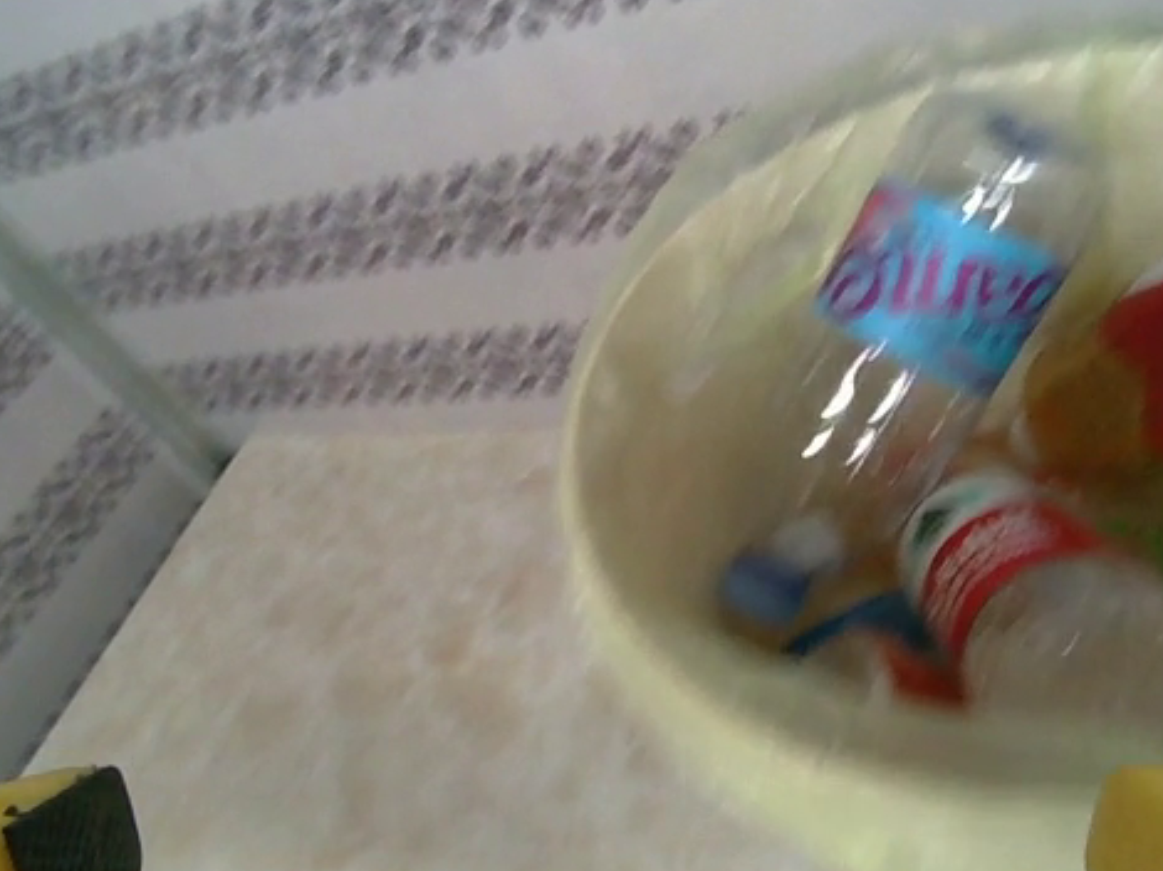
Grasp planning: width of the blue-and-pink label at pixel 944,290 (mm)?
65 mm.
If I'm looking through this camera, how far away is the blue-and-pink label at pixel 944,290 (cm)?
30.2 cm.
